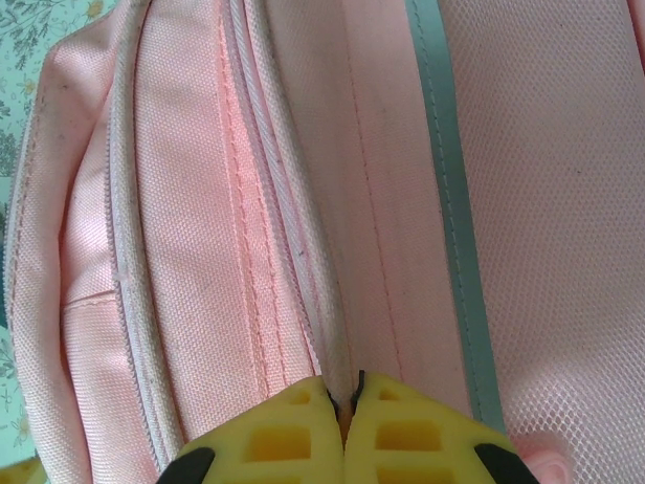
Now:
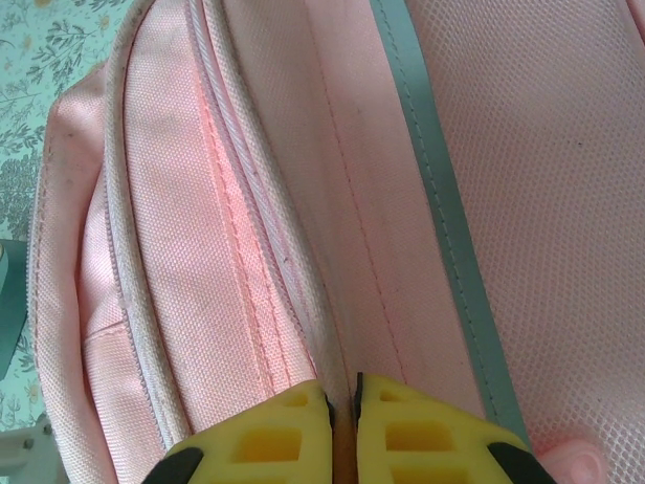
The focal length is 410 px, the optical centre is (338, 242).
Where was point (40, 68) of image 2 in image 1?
[0, 34]
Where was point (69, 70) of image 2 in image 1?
[33, 41]
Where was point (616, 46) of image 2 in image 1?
out of view
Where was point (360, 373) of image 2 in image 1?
on the gripper
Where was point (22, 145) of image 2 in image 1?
out of view
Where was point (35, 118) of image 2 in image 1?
out of view
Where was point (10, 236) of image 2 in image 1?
out of view
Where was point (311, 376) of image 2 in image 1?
moved
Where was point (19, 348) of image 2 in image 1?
out of view
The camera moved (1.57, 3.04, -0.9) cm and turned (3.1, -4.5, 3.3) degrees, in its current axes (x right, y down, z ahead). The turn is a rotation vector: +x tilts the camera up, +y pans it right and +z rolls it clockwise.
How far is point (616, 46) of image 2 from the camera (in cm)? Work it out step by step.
Same point in image 1: out of view, so can't triangulate
Depth ≈ 12.2 cm
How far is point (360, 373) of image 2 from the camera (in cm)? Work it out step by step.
Same point in image 1: it moves with the camera, so can't triangulate
Depth ≈ 9.1 cm
